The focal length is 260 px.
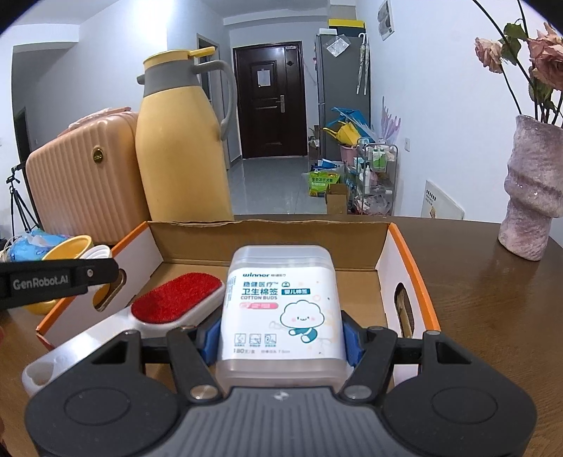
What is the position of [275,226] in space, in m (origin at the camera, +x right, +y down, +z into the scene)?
(-0.007, -0.031, 0.309)

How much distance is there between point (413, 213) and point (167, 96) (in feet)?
4.934

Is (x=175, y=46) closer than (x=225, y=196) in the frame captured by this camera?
No

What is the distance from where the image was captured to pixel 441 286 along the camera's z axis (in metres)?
0.286

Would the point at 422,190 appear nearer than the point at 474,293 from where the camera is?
No

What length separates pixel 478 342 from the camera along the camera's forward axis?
0.205 metres

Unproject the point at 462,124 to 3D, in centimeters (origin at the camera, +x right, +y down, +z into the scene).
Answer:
(73.6, -52.2, 78.3)

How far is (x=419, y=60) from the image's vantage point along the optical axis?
1.023 meters

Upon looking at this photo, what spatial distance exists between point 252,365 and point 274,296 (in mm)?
38

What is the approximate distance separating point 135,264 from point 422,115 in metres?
1.518

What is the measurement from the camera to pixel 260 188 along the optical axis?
302.8 cm

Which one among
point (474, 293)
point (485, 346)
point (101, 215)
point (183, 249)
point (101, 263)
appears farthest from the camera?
point (101, 215)

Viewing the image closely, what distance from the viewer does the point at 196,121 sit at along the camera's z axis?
318 mm

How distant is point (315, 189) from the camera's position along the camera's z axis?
2.537 meters

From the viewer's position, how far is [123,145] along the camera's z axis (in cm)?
32.2

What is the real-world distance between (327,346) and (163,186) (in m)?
0.334

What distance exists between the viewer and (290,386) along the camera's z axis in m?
0.098

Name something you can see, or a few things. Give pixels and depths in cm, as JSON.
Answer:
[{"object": "bench", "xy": [493, 298], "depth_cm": 25.2}, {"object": "box", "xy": [405, 253], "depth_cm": 22.8}]
